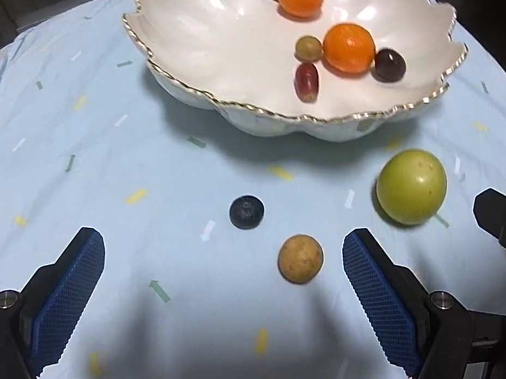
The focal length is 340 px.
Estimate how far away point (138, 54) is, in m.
0.310
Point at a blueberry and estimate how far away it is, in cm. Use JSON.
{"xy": [246, 212], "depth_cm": 20.2}
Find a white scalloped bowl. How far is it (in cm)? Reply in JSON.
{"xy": [215, 42], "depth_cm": 30.6}
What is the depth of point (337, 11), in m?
0.327
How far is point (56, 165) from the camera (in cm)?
23.7
